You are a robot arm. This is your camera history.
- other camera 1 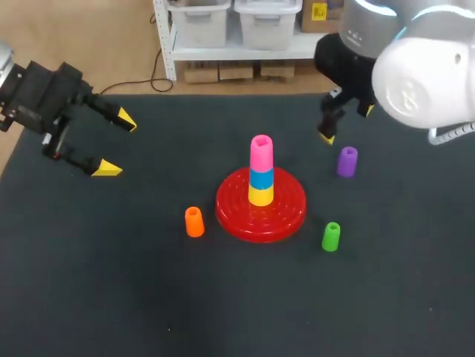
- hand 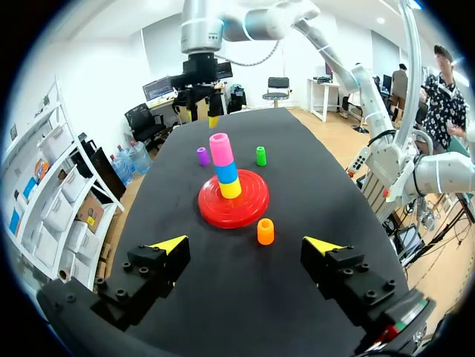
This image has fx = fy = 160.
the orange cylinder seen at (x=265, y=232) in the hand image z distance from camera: 25.8 cm
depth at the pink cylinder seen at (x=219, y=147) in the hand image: 27.5 cm
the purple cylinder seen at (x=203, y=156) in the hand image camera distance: 49.2 cm
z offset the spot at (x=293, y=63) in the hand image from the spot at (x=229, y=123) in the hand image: 171.3 cm
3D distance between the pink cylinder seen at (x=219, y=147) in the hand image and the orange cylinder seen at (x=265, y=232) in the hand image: 16.9 cm
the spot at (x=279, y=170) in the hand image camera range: 44.4 cm
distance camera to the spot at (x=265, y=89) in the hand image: 292.4 cm
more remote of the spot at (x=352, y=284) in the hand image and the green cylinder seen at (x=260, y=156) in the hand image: The green cylinder seen at (x=260, y=156) in the hand image
